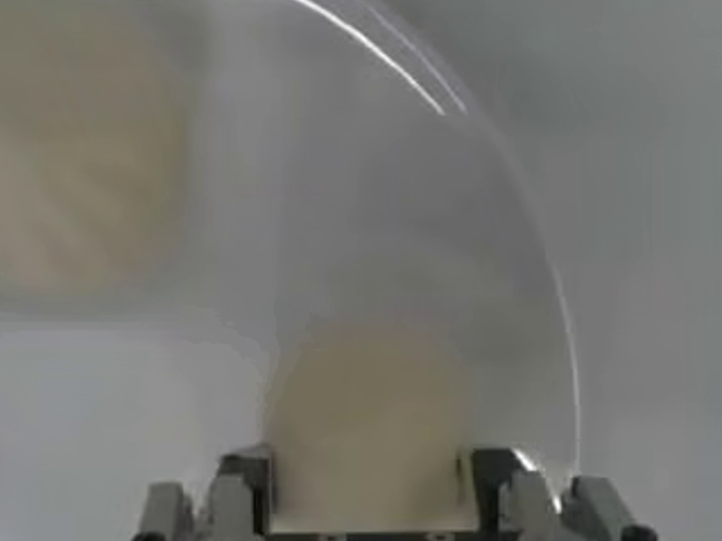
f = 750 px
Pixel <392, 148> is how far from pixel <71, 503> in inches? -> 5.8
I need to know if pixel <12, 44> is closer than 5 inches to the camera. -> No.
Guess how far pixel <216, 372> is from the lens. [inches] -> 9.0
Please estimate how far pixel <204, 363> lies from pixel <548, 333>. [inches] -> 4.6
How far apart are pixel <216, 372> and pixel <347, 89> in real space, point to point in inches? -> 3.8
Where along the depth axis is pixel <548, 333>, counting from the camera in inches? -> 10.1
